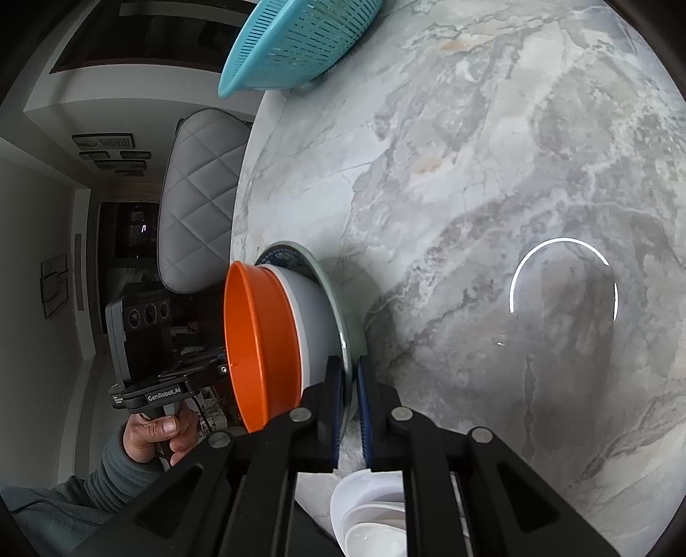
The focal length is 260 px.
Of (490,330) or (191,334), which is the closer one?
(490,330)

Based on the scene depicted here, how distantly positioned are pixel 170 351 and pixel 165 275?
0.42 meters

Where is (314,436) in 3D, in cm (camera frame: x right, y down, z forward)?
(-0.9, 4.3, 7.3)

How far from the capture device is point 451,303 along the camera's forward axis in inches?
5.12

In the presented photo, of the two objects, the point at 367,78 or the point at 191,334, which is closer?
the point at 367,78

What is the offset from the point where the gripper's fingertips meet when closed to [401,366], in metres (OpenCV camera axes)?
(0.034, 0.006, 0.027)

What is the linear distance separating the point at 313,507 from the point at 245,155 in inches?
20.73

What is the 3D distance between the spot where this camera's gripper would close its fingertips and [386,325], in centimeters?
4.7

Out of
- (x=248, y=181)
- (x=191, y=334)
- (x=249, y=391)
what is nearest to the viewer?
(x=249, y=391)

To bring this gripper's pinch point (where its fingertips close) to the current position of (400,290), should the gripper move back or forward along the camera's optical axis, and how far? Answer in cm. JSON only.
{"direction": "forward", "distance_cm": 2.6}

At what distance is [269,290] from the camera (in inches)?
4.95

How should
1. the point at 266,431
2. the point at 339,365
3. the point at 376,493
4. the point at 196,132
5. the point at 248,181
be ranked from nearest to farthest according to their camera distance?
1. the point at 266,431
2. the point at 339,365
3. the point at 376,493
4. the point at 248,181
5. the point at 196,132

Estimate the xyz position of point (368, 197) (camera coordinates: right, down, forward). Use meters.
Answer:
(0.017, -0.069, 0.171)

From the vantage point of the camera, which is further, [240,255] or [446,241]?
[240,255]

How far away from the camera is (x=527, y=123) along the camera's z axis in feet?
0.28

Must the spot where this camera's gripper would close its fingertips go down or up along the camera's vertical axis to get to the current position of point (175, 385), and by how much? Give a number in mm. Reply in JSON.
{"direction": "down", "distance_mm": 31}

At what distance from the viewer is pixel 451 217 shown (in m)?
0.13

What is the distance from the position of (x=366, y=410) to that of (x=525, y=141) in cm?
14.0

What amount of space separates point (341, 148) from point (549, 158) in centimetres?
15.7

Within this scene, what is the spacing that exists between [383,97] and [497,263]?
14.7 centimetres

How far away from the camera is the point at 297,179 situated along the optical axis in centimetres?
24.1

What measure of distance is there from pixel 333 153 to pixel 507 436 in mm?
235

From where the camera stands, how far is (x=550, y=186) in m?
0.08

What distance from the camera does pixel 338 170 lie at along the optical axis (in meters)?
0.19

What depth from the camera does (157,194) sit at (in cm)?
351.0

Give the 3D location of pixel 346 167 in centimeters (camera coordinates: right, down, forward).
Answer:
(0.1, -10.1, 18.6)

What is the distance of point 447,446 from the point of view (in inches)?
2.60
